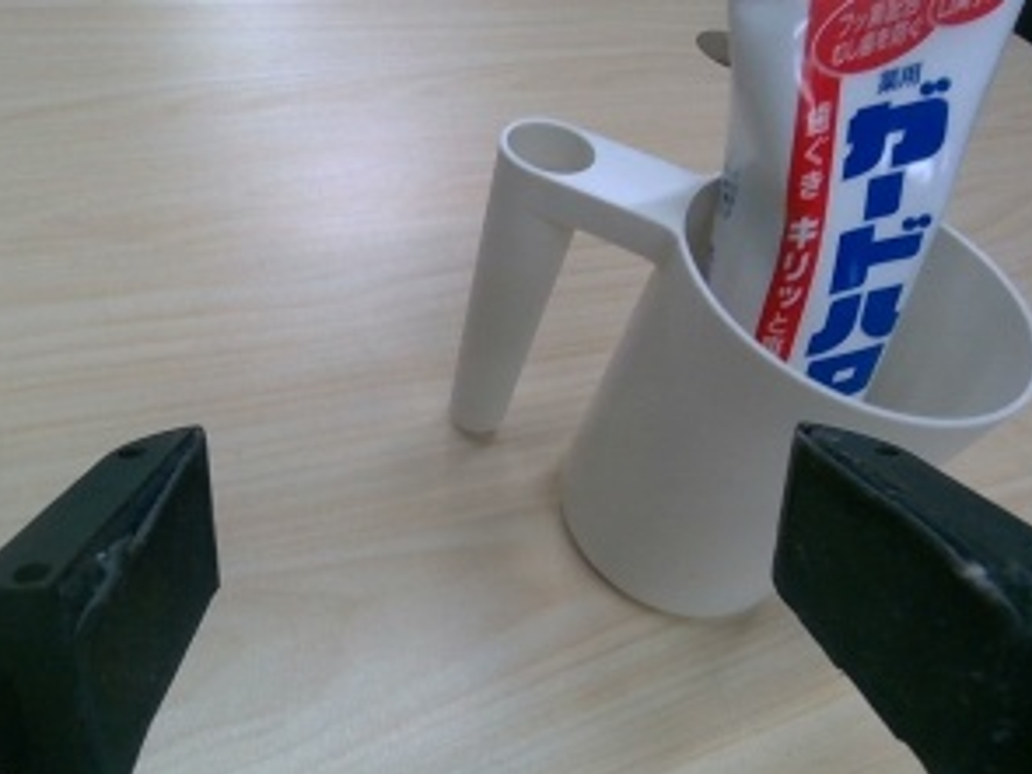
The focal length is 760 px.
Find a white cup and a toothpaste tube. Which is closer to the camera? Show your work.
White cup: at (676, 457), depth ~ 16.6 cm
Toothpaste tube: at (862, 75), depth ~ 13.3 cm
Comparison: 13.3 < 16.6
Closer to the camera: toothpaste tube
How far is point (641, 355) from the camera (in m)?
0.168
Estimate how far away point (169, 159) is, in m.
0.299
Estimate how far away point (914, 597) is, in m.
0.073
